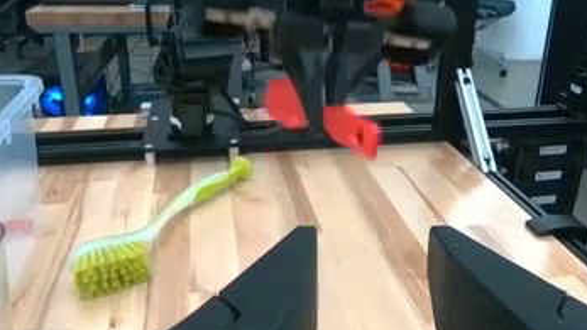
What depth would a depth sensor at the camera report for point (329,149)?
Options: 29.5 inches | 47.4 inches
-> 29.5 inches
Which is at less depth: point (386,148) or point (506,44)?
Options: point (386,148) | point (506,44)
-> point (386,148)
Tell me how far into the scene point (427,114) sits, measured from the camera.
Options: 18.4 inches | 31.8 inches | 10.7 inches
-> 31.8 inches
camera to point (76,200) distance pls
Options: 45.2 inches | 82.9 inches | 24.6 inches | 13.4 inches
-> 24.6 inches
